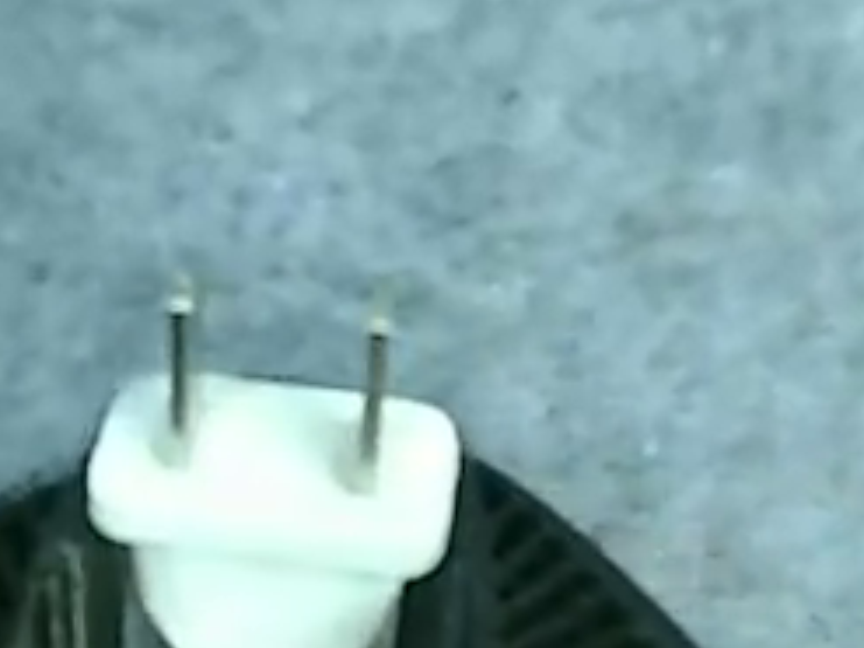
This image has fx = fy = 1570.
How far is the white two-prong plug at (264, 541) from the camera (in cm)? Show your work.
True span: about 2.4 cm
Opposite edges: (95, 449), (390, 610)
Span in pixels = sqrt((390 - 95)^2 + (610 - 449)^2) = 336 px
Depth = focal length * true span / span in pixels = 1570 * 2.4 / 336 = 11.2 cm
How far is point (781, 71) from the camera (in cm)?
9.9
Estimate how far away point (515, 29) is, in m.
0.098
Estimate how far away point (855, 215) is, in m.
0.104
